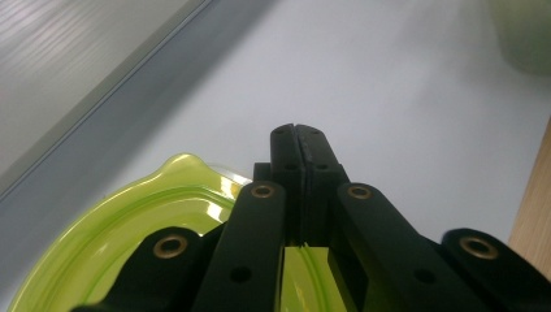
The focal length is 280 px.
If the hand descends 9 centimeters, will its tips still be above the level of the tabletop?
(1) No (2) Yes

1

